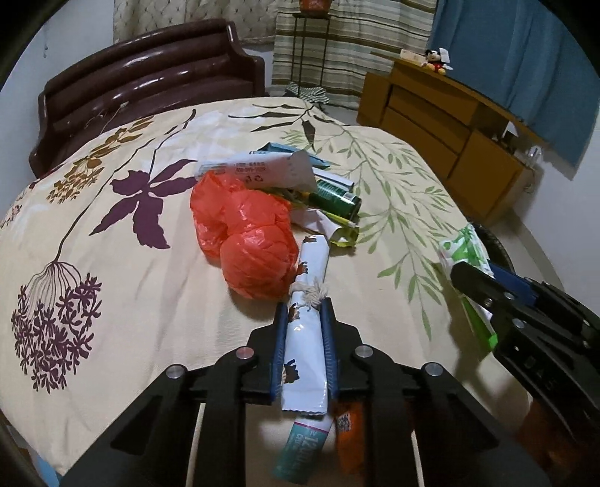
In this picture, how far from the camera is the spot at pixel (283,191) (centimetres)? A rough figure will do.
16 cm.
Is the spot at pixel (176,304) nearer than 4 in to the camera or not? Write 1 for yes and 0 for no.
0
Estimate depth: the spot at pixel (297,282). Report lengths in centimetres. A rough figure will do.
12 cm.
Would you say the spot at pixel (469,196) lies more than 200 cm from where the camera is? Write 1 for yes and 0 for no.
0
